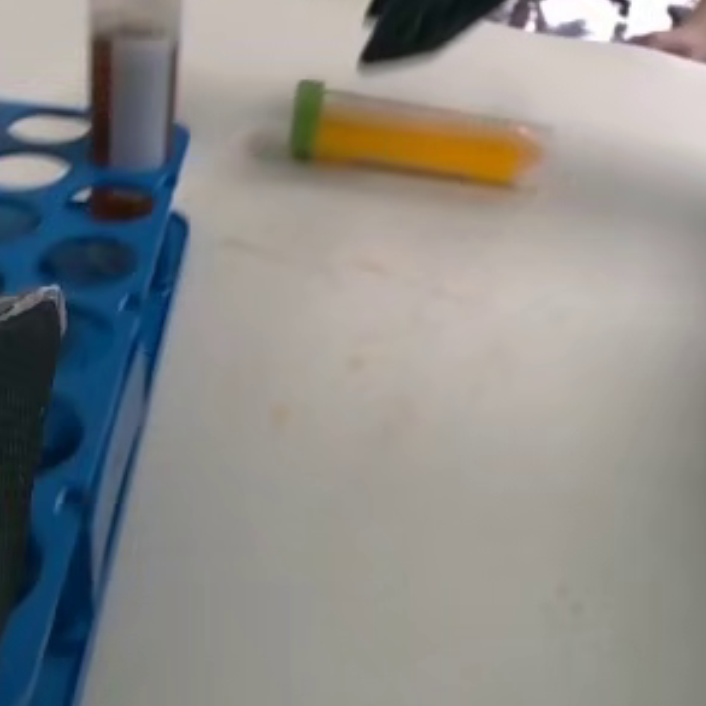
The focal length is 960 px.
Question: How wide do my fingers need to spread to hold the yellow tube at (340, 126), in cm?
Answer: 2.9 cm

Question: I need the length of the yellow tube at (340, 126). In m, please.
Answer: 0.110 m

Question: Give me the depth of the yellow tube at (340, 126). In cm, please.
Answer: 41.7 cm

